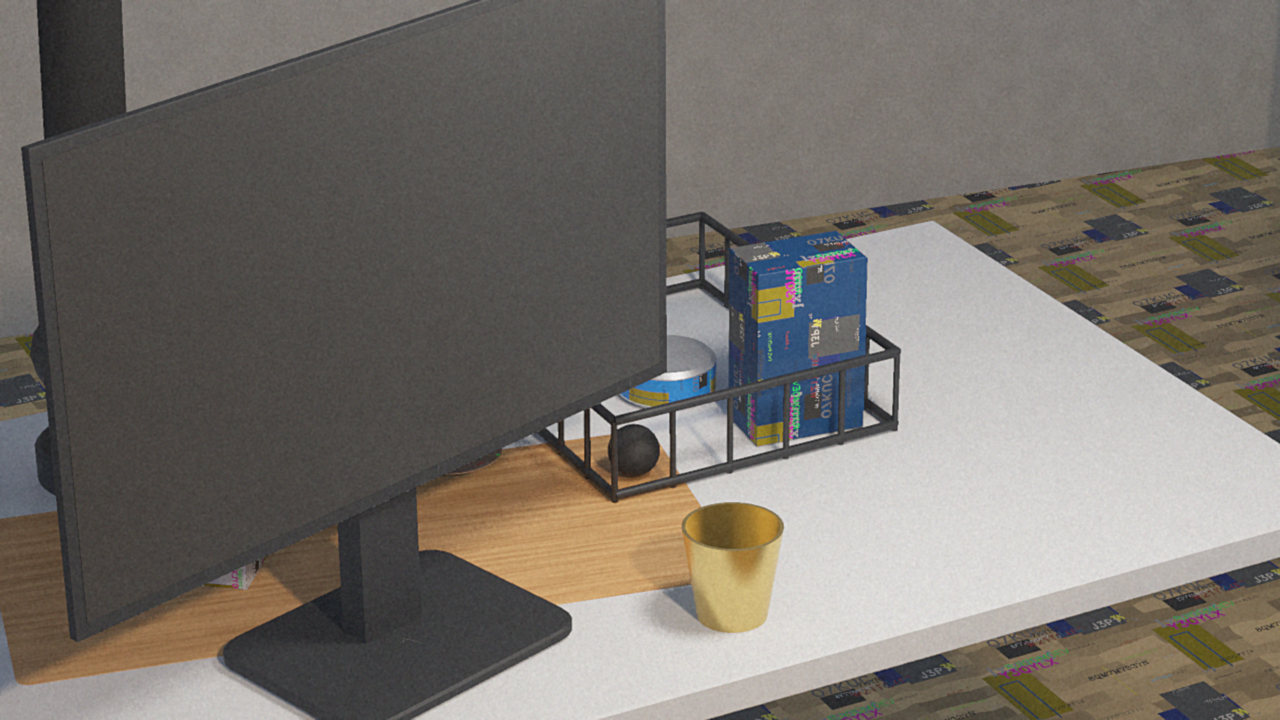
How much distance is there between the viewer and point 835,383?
2.556 meters

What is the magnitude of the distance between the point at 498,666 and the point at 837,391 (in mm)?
470

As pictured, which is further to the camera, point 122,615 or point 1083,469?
point 1083,469

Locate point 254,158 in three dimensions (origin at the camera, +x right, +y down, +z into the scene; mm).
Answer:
(-252, -132, 2017)

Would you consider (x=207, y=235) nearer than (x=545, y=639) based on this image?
Yes

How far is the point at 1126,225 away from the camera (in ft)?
16.923

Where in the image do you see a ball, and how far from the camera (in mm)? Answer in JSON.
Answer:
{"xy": [636, 450], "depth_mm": 2481}

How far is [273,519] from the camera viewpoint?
6.986ft

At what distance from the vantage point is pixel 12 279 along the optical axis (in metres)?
4.755

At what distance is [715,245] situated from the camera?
5094 mm

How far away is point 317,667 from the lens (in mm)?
2222

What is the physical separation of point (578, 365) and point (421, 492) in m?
0.236

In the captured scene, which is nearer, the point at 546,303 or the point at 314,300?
the point at 314,300

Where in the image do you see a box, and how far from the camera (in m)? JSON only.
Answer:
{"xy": [796, 331], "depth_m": 2.521}

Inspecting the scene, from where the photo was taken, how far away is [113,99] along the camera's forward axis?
7.748ft

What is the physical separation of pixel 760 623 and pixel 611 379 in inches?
8.66

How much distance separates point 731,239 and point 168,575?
2.739 feet

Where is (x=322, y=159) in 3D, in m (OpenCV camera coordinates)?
(-0.212, -0.134, 2.062)

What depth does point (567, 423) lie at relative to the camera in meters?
2.596
